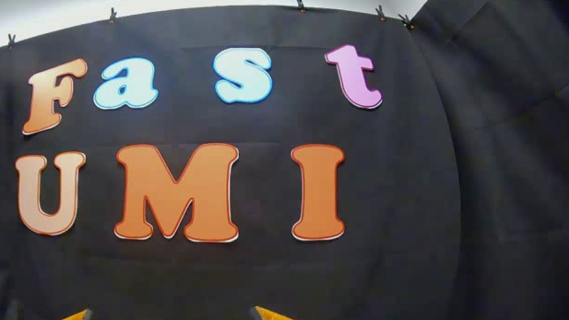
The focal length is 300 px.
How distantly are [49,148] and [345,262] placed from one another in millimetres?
1091

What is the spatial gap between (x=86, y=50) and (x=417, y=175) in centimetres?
133.7

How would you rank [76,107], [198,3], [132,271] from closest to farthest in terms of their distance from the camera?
1. [132,271]
2. [76,107]
3. [198,3]

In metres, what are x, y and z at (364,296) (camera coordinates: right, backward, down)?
(0.287, -0.842, 0.459)

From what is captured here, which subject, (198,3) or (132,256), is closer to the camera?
(132,256)

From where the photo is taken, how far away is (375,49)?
109.1 cm

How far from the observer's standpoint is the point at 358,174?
3.061 ft

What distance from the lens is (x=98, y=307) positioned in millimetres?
704

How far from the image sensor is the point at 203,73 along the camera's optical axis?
95.7 cm

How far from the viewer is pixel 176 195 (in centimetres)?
82.9

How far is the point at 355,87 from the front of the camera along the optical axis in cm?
101.9

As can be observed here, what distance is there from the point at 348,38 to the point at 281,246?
0.90 m

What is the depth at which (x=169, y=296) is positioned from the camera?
751mm

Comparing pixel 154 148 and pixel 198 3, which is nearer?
pixel 154 148

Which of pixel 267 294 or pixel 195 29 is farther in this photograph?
pixel 195 29

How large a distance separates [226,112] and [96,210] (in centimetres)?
54.8

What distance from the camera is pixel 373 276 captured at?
863mm

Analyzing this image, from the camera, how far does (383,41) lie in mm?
1115

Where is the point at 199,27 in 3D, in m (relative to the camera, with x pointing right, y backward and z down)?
(-0.272, -1.021, -0.585)

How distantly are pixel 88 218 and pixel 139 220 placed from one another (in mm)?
178

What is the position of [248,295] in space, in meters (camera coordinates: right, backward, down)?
(-0.079, -0.788, 0.442)

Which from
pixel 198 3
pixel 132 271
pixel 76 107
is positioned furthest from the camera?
pixel 198 3

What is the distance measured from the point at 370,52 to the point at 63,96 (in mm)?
1182
